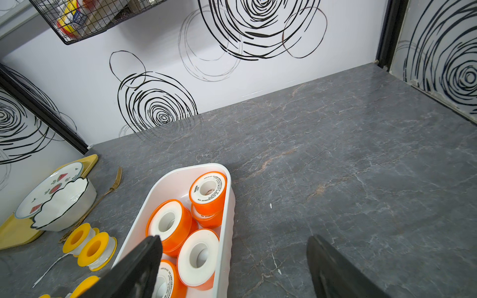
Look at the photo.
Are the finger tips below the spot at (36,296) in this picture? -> No
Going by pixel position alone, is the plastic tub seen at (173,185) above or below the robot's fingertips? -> Above
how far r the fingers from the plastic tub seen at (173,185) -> Around 275 millimetres
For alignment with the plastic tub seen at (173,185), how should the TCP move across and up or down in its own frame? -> Left: 126 millimetres, then down: 127 millimetres
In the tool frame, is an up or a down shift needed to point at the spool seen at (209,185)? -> Down
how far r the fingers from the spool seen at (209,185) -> Around 211 millimetres
